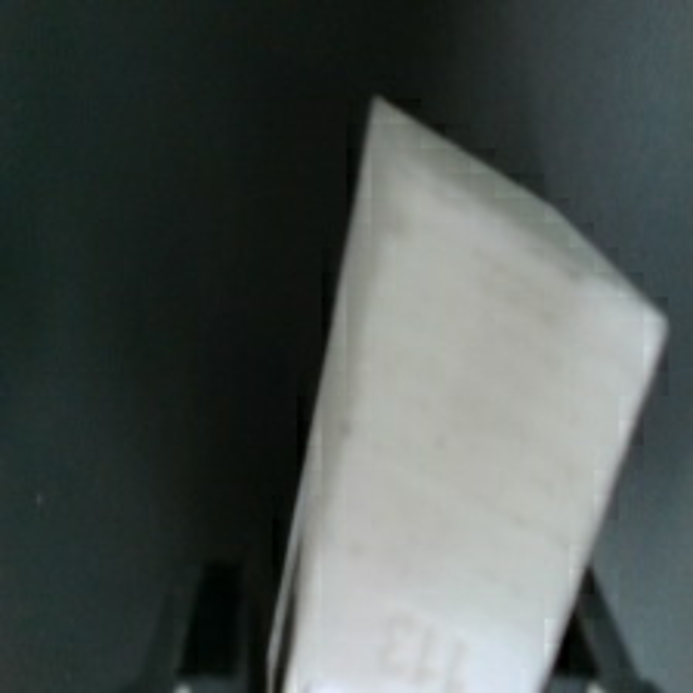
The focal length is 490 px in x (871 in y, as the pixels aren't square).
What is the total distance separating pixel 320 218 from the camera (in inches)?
3.15

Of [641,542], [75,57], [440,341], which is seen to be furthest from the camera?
[641,542]

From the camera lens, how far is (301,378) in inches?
3.38

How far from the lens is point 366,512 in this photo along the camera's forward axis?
0.06 m

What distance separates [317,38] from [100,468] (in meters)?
0.06

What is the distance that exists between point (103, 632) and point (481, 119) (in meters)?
0.09

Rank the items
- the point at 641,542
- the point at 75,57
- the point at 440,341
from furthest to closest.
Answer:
1. the point at 641,542
2. the point at 75,57
3. the point at 440,341

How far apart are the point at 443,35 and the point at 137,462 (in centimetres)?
6.7

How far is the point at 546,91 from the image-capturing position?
77 mm

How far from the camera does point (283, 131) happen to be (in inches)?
3.04

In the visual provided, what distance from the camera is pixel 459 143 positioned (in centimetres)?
7.9

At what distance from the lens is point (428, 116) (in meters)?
0.08

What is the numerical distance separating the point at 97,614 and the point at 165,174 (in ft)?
0.17

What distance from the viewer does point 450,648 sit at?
61mm

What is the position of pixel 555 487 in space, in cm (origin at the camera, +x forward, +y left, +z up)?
(6.2, -2.6, -1.0)

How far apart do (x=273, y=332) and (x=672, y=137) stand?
68 millimetres

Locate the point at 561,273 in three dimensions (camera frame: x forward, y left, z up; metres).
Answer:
(0.052, -0.022, 0.004)

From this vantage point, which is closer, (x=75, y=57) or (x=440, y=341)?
(x=440, y=341)

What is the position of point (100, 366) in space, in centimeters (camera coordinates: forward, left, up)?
(8.4, 4.3, -0.2)

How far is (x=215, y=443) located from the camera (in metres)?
0.09

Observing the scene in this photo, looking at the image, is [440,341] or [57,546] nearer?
[440,341]

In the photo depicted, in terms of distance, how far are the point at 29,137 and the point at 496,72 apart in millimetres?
73

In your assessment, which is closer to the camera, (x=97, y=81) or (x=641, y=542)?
(x=97, y=81)
